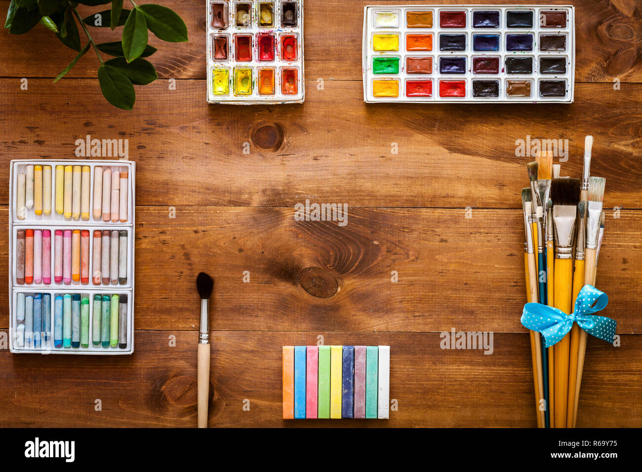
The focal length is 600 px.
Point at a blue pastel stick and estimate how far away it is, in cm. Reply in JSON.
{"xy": [300, 381], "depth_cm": 59.5}
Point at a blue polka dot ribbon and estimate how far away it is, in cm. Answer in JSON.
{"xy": [565, 321], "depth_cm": 56.3}
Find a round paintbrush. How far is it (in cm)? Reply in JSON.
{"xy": [204, 347], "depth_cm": 59.1}
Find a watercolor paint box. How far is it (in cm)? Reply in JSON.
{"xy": [468, 53], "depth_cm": 58.3}
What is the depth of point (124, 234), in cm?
58.8
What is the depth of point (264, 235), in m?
0.604
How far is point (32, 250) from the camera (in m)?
0.583
